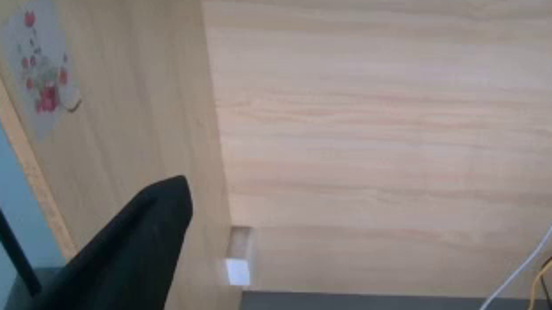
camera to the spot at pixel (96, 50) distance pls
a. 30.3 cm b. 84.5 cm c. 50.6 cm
c.
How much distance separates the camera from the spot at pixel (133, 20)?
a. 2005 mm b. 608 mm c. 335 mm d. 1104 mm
b.
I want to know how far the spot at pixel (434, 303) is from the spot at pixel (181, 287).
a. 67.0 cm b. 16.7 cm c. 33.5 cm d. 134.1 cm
a.
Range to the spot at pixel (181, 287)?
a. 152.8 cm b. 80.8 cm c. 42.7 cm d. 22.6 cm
b.
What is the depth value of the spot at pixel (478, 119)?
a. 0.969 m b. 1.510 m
a.
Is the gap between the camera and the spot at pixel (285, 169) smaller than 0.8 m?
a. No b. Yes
a.
